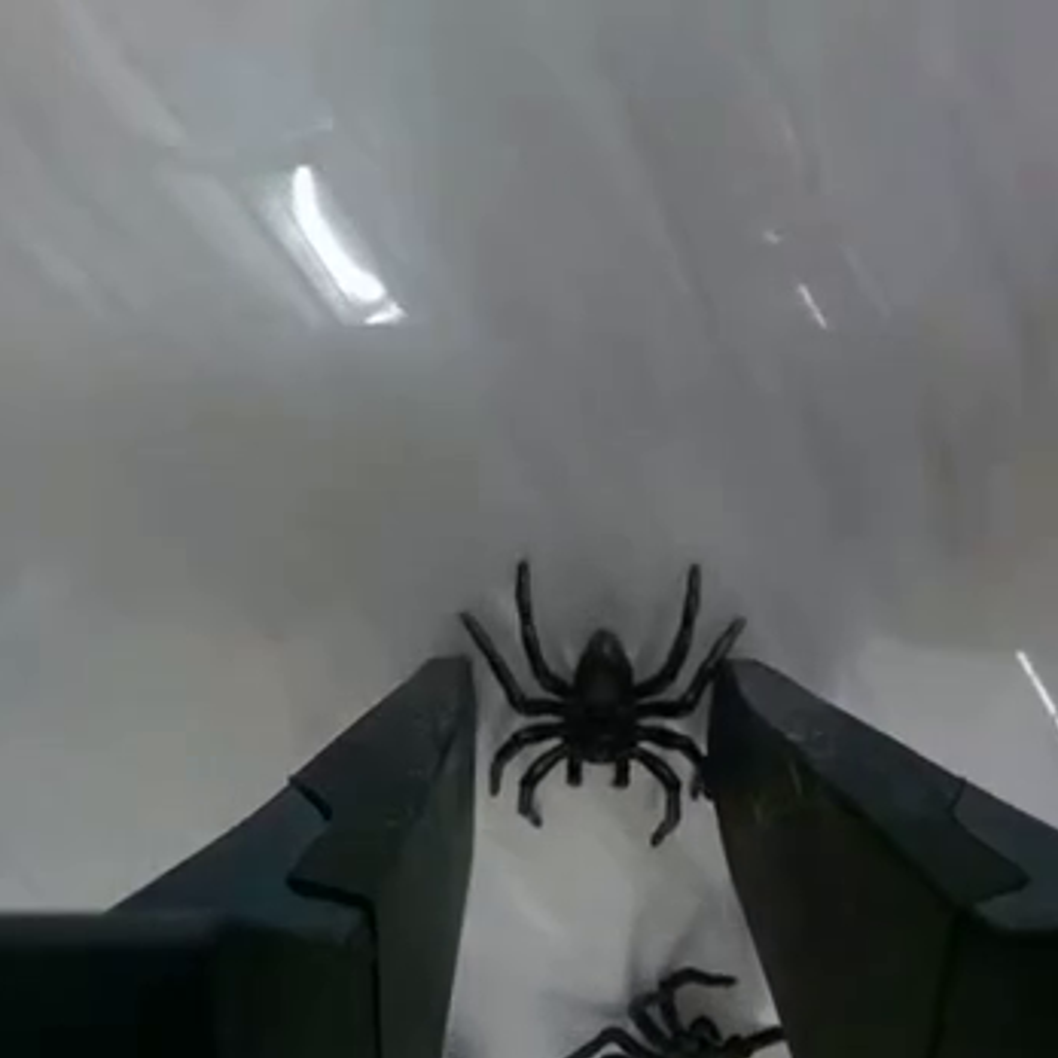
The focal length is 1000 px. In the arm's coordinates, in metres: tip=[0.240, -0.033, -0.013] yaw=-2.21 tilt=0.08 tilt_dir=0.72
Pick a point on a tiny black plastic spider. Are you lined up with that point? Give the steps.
Tiny black plastic spider: pixel (599, 705)
Spot straight below the gripper: (619, 713)
Offset right in the picture ~ -0.003 m
Offset up in the picture ~ 0.004 m
Picture right, in the arm's axes = (cos(yaw), sin(yaw)) = (cos(-2.21), sin(-2.21)) = (-0.597, -0.803)
Picture up, in the arm's axes = (-sin(yaw), cos(yaw)) = (0.803, -0.597)
Move = offset right * picture right + offset up * picture up = -0.003 * (-0.597, -0.803) + 0.004 * (0.803, -0.597) = (0.005, 0.000) m
Target = tip + move = (0.240, -0.033) + (0.005, 0.000) = (0.245, -0.033) m
Distance to move = sqrt(0.005**2 + 0.000**2) = 0.005 m
Lined up (within 0.02 m)? 0.005 < 0.02, so yes
